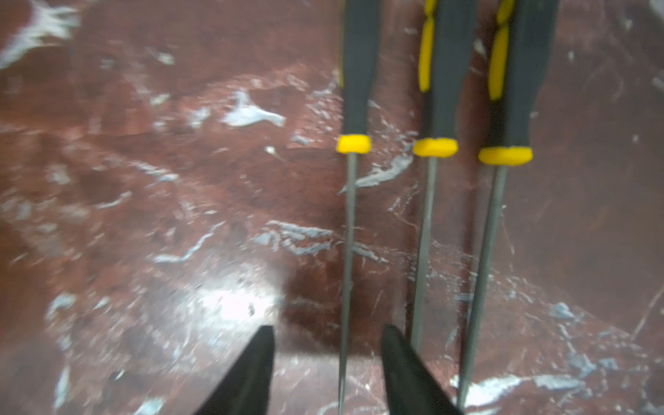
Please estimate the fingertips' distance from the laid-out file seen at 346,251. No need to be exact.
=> Around 3cm, I'd say.
